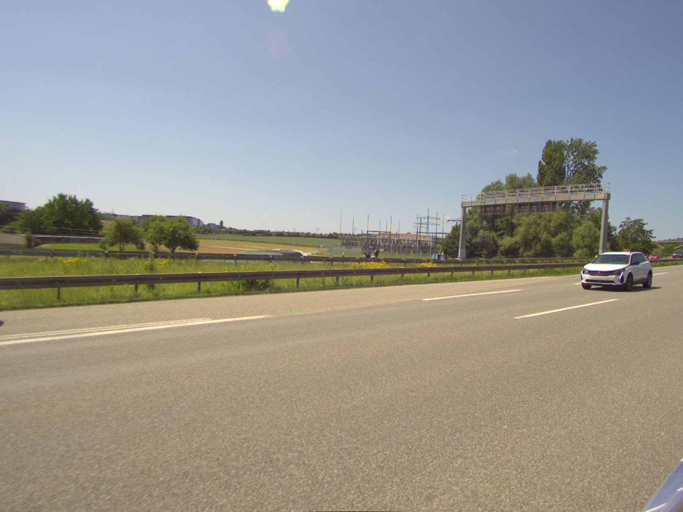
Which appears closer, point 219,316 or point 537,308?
point 219,316

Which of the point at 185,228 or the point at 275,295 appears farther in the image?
the point at 185,228

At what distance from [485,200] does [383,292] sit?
1602 inches

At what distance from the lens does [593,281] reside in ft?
58.2

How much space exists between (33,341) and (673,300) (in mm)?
16842

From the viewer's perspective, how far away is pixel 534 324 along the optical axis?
28.8ft

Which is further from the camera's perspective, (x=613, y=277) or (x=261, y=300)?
(x=613, y=277)

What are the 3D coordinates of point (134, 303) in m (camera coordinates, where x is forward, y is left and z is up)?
(12.66, 6.07, -1.34)

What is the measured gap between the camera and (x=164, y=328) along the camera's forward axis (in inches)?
334

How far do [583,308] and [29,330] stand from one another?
505 inches

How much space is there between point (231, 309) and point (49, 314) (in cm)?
425

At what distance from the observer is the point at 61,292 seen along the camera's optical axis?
12.5 meters

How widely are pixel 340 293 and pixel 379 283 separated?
382 cm

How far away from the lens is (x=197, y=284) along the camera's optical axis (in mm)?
17263

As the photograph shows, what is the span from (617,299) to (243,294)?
12.5 metres

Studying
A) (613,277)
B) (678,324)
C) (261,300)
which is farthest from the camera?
(613,277)

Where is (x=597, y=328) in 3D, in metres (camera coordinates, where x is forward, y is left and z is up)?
(8.30, -5.11, -1.39)

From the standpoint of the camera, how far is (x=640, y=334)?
25.2ft

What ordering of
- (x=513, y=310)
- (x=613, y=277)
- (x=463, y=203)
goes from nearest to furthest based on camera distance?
(x=513, y=310) → (x=613, y=277) → (x=463, y=203)

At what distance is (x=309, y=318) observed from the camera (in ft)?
32.0

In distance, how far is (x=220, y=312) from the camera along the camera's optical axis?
35.3 ft

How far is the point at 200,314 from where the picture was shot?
33.9 feet

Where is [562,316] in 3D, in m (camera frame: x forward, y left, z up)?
(9.97, -5.29, -1.39)
